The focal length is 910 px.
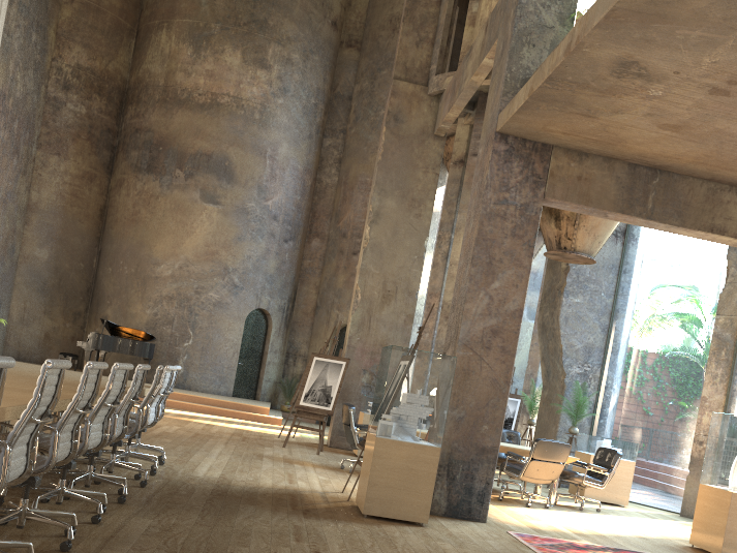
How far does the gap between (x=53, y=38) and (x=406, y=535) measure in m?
18.5

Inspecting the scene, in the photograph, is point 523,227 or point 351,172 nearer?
point 523,227

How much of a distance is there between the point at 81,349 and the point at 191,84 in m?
7.10

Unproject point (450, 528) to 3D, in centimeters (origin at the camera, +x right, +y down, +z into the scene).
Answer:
(74, 228, 802)

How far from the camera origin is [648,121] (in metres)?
8.08

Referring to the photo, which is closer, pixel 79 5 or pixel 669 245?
pixel 669 245

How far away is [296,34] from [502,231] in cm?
1552

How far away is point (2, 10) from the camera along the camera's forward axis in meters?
18.4

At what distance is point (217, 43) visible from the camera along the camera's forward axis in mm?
22744

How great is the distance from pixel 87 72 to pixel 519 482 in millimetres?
14748

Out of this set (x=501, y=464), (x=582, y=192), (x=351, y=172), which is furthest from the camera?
(x=351, y=172)

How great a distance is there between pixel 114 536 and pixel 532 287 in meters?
20.5

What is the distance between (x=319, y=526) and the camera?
6.95 meters

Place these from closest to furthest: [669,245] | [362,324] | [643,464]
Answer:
[362,324] < [669,245] < [643,464]

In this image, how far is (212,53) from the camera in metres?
22.7

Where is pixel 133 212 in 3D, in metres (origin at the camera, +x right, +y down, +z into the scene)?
(-5.61, -1.48, 22.67)

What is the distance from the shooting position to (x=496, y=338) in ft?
29.6

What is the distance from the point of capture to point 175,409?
18.8 metres

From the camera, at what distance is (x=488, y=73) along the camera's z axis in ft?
42.7

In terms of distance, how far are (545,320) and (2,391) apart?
13925 mm

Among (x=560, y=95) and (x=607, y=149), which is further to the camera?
(x=607, y=149)

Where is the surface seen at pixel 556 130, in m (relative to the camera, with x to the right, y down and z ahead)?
(1.79, -1.37, 8.83)

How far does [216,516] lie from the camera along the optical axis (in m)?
6.65
